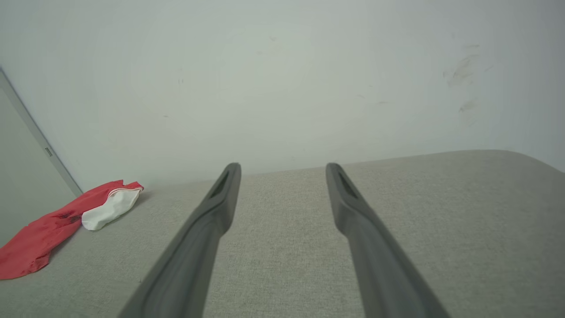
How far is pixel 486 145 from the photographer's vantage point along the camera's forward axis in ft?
1.852

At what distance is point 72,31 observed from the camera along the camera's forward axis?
0.629 meters

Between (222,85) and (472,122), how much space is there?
0.688m

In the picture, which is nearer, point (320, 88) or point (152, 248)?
point (152, 248)

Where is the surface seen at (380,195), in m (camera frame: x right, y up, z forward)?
(0.155, -0.060, 0.334)

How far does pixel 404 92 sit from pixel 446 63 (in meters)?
0.110

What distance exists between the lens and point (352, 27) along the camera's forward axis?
1.660 ft

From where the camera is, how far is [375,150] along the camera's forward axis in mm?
629

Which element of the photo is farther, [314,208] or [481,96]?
[481,96]

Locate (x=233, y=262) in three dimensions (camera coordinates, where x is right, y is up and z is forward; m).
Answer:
(-0.063, -0.138, 0.279)

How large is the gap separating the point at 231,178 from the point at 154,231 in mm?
375

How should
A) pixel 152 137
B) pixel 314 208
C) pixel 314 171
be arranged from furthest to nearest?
pixel 152 137 > pixel 314 171 > pixel 314 208

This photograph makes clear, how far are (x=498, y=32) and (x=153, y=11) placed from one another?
2.804 ft

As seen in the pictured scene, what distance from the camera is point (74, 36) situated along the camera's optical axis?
25.06 inches

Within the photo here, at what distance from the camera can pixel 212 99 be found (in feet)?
2.120

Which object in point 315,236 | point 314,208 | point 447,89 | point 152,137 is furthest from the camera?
point 152,137

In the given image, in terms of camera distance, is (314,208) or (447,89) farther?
(447,89)

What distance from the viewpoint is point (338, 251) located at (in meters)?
0.260

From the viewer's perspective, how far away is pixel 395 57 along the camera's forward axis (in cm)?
51.7

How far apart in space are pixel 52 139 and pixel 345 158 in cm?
115.7

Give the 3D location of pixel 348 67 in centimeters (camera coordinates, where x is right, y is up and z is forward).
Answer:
(17.0, 22.8, 54.6)

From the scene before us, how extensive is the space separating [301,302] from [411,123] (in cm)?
54.5

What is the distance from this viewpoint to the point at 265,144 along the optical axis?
0.682m
